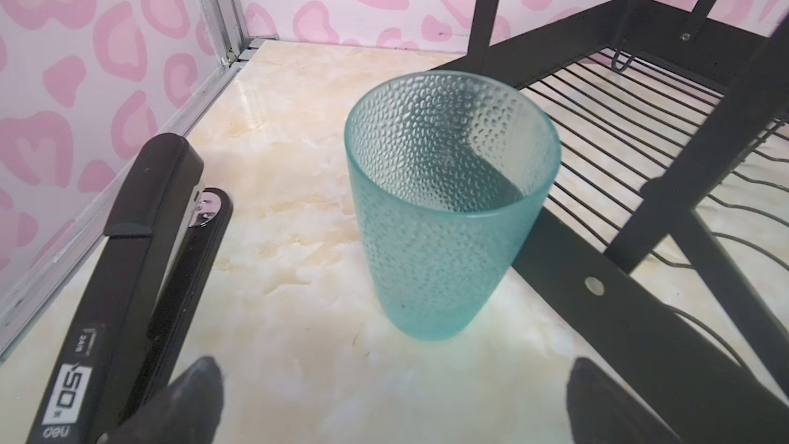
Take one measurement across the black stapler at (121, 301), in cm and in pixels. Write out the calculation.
True size ≈ 5.2 cm
Opposite edges: (85, 288), (188, 327)
Apparent size = √((188 - 85)² + (327 - 288)²) = 110 px
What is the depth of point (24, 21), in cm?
25.6
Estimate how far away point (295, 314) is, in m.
0.206
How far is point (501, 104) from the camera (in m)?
0.156
